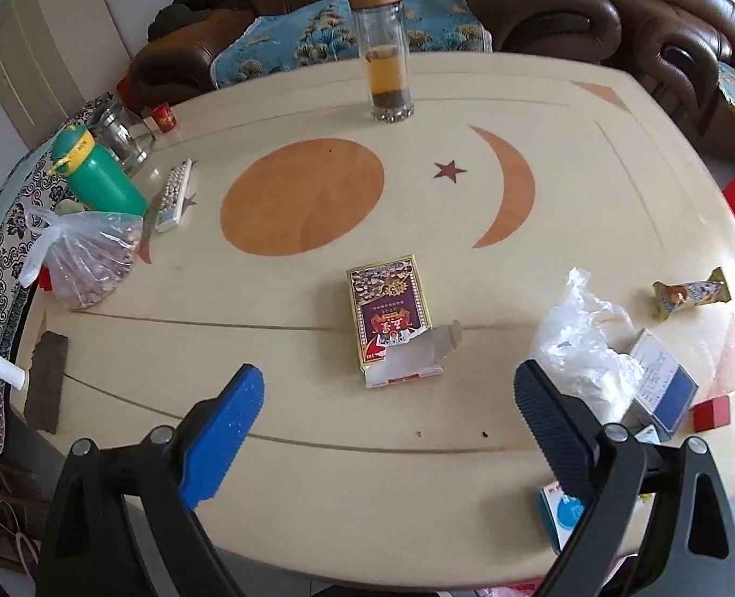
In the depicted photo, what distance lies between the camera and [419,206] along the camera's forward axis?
329 millimetres

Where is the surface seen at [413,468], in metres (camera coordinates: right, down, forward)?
(0.032, 0.128, 0.222)

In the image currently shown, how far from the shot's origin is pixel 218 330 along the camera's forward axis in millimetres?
306

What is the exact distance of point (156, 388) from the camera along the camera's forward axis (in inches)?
11.35

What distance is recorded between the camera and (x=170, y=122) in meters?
0.543

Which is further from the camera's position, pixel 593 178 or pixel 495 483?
pixel 593 178

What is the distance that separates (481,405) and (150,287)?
1.286 ft

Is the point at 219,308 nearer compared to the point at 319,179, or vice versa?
the point at 219,308

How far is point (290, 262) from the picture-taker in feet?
1.066

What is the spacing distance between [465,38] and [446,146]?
0.687 meters

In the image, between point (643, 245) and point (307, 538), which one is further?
point (643, 245)

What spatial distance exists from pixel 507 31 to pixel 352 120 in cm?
75.4

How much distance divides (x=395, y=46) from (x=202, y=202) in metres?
0.326

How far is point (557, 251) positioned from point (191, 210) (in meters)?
0.450

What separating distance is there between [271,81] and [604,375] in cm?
72.0

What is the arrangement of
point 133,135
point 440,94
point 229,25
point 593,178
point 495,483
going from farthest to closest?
point 229,25 → point 133,135 → point 440,94 → point 593,178 → point 495,483

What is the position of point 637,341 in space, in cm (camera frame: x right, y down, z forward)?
(22.3, 4.0, 20.6)

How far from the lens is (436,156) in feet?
1.179

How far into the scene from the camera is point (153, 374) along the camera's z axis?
29.6 cm

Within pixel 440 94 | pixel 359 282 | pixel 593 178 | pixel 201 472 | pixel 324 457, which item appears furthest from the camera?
pixel 440 94

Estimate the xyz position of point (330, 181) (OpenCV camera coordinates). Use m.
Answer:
(-0.045, -0.137, 0.369)

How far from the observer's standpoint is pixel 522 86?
41.3cm

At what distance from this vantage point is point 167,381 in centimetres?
29.0
